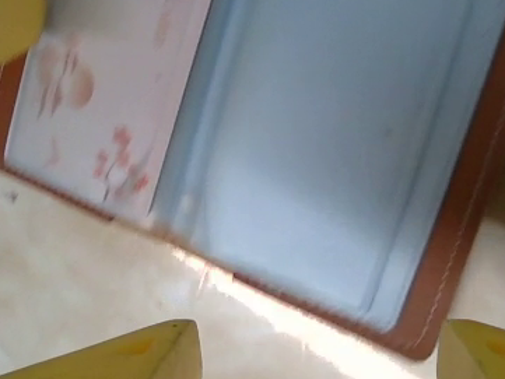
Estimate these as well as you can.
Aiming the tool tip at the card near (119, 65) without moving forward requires 0.057 meters to the left and 0.022 meters up.
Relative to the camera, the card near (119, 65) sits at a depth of 0.159 meters.
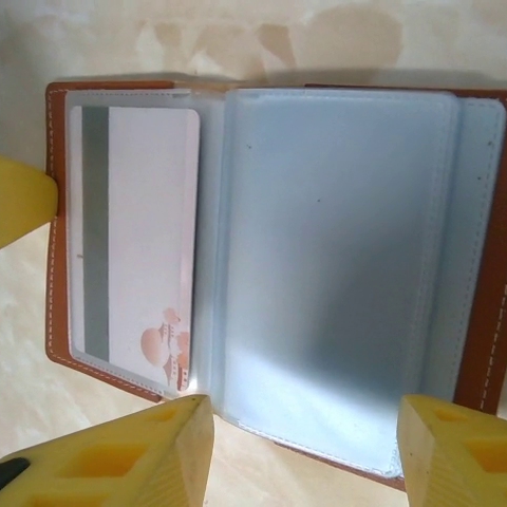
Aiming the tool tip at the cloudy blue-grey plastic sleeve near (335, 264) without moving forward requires 0.008 meters to the right and 0.025 meters up.
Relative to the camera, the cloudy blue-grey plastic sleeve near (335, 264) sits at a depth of 0.106 meters.
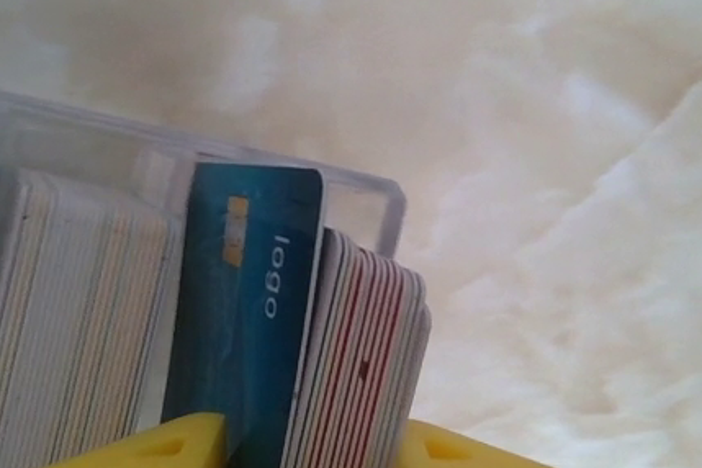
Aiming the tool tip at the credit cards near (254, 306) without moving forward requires 0.007 meters to the left and 0.019 meters up.
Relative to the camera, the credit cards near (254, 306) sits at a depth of 0.094 meters.
